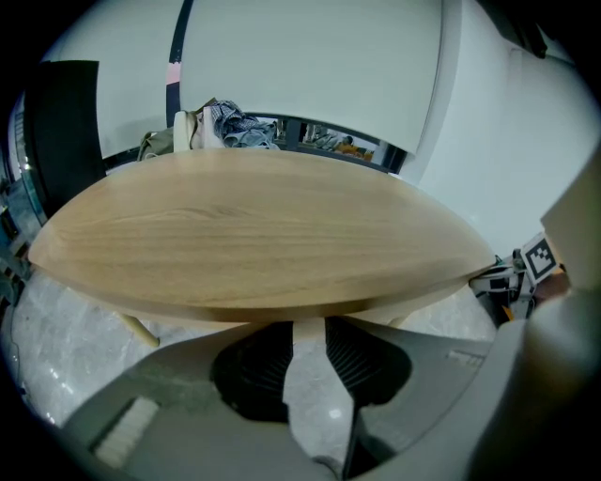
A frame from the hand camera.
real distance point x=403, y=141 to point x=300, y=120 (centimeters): 72
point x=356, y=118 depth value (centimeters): 68
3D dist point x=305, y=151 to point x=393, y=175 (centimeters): 75
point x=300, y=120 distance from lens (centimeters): 72
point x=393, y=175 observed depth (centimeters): 99
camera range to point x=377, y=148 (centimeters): 115
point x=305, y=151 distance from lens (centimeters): 91
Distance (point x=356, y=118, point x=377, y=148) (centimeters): 65
